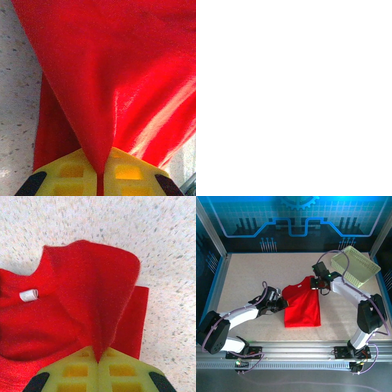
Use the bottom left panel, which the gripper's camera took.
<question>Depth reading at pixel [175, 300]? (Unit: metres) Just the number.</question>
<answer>0.199</answer>
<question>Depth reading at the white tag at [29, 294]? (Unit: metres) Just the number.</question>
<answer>0.212</answer>
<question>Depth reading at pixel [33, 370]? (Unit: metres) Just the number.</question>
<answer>0.184</answer>
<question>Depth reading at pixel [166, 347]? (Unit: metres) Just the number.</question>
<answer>0.196</answer>
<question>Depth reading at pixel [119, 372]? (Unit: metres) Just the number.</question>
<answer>0.072</answer>
